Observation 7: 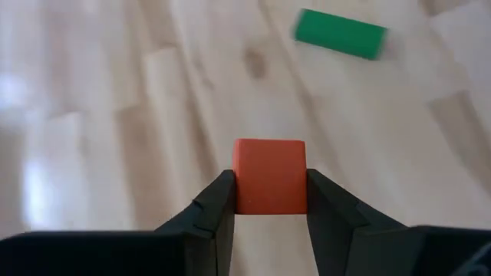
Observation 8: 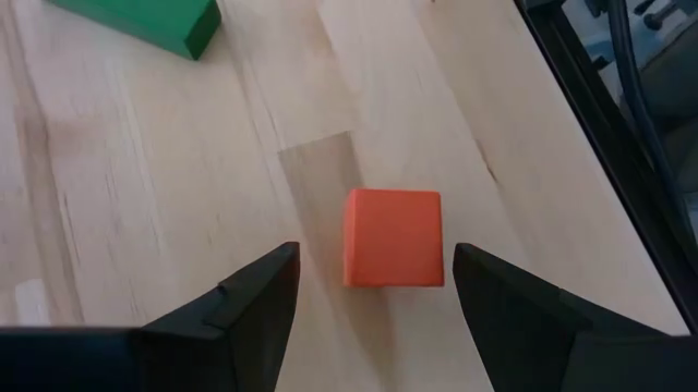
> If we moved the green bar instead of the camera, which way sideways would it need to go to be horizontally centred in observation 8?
right
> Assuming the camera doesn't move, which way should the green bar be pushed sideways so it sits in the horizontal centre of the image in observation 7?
left
